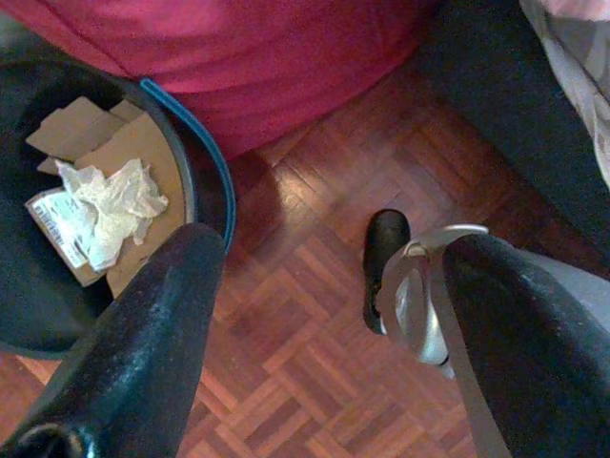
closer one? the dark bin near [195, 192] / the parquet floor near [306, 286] dark bin
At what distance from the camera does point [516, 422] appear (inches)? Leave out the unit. 3
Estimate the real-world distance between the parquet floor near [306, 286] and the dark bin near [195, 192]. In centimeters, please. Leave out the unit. 33
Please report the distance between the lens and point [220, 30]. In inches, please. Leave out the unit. 12
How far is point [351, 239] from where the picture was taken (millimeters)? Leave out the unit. 633
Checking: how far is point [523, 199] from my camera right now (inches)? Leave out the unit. 24
